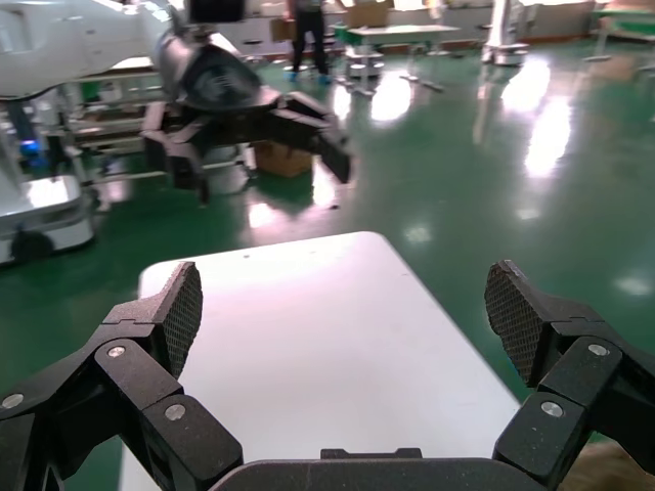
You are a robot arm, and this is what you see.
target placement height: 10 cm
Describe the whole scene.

A black two-fingered gripper is held over a bare white surface with rounded corners, in a large room with a shiny green floor. Another robot arm with a dark gripper reaches in from the upper left. Tables, cardboard boxes and a person in dark trousers are visible in the background.

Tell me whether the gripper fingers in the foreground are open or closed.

The foreground gripper fingers are open, with a wide gap between them.

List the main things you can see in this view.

I can see a white tabletop, black gripper fingers, part of a white robot arm with a dark gripper, a green floor, cardboard boxes, tables and a person in the background.

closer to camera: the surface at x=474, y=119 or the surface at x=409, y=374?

surface at x=409, y=374

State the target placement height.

The target placement height is 10 cm.

